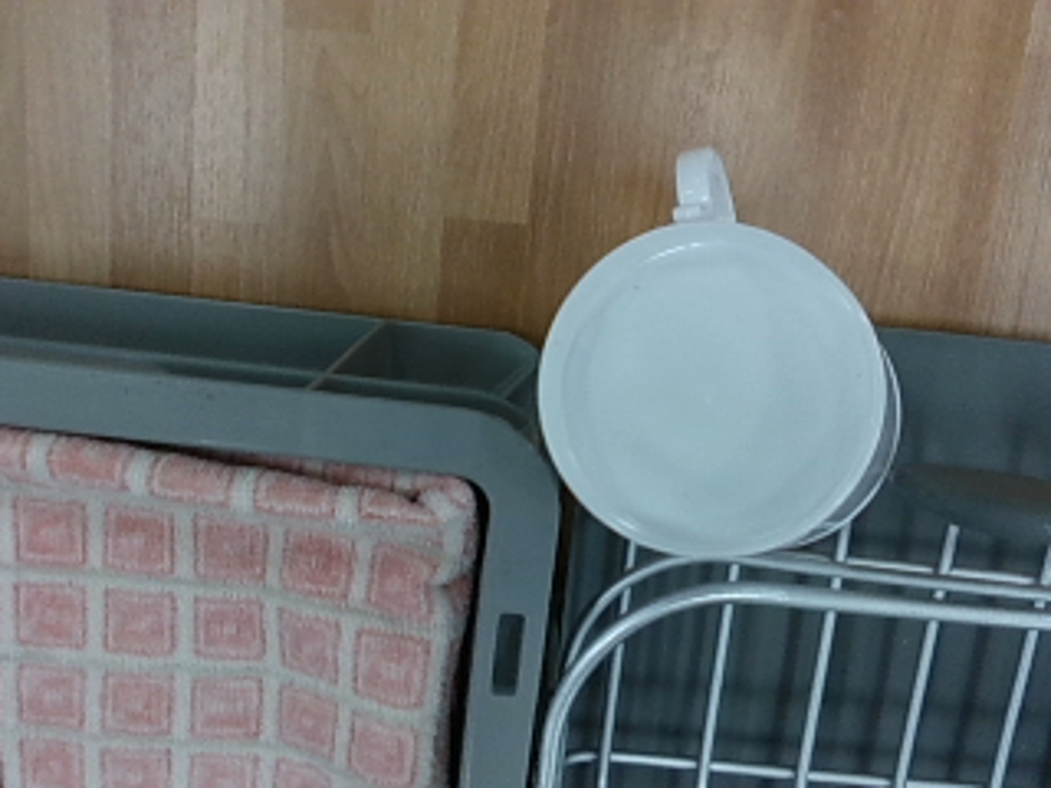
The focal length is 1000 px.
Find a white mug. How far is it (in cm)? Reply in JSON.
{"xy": [720, 402], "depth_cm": 19.9}
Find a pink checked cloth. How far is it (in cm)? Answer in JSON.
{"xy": [218, 625], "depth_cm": 25.3}
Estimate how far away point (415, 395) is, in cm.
23.3
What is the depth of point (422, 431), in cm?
21.9
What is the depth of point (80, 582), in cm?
25.1
